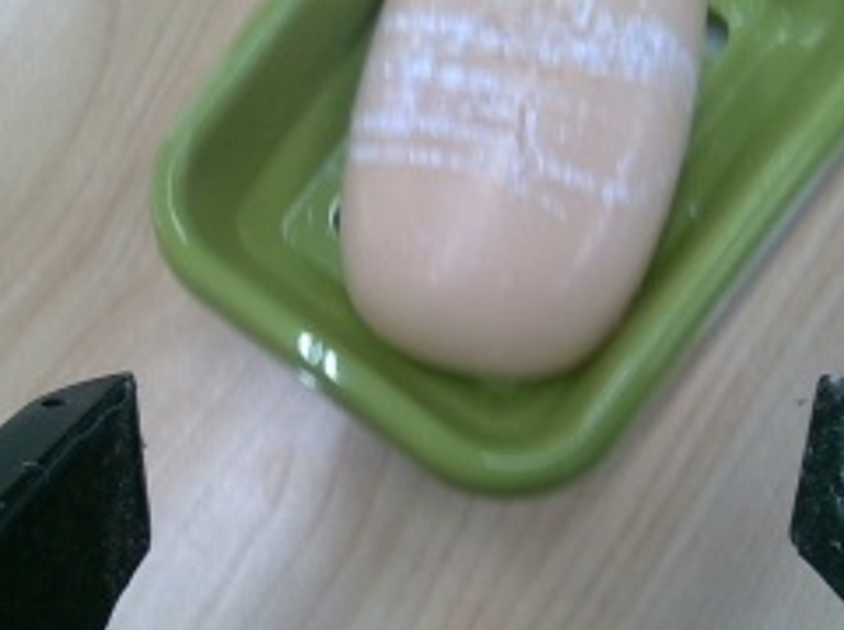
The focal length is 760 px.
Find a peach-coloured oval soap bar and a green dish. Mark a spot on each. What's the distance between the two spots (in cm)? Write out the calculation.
Peach-coloured oval soap bar: pixel (530, 78), depth ≈ 12.1 cm
Green dish: pixel (810, 36), depth ≈ 13.9 cm
Difference in the image plane ≈ 5.7 cm
Depth difference = 13.9 - 12.1 = 1.8 cm
Straight-line distance = √(difference in the image plane² + depth difference²) = √(5.7² + 1.8²) = 6.0 cm
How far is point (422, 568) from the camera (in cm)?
15.9
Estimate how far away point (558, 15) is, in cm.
12.1
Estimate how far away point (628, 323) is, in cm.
12.9
